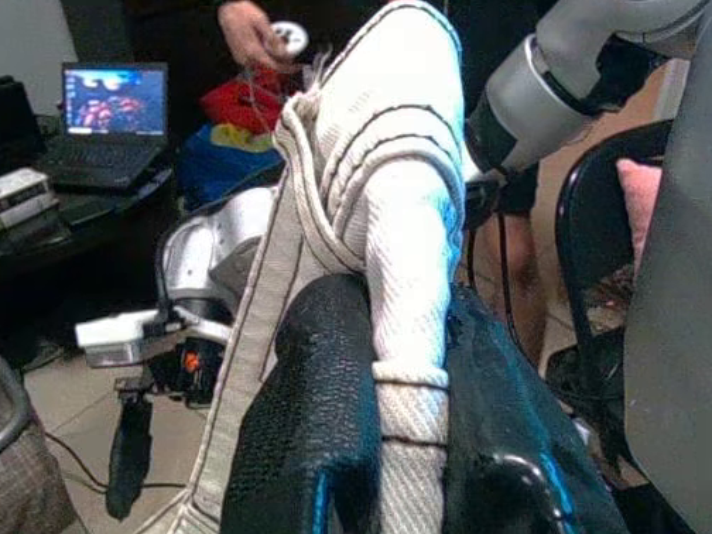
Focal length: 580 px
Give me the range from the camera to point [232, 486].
approximately 0.064 m
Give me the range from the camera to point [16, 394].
approximately 0.807 m
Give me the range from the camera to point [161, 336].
approximately 0.344 m
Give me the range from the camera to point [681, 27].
approximately 0.298 m
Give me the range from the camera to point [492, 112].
approximately 0.380 m
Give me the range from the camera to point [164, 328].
approximately 0.341 m
